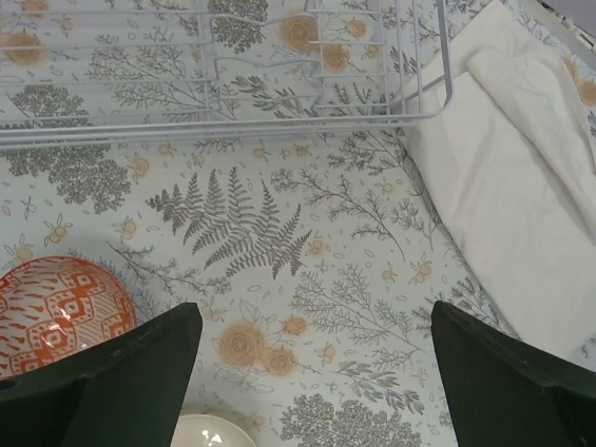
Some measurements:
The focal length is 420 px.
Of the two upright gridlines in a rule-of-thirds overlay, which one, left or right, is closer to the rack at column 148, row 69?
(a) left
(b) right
a
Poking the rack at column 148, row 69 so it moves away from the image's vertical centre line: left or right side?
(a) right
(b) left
a
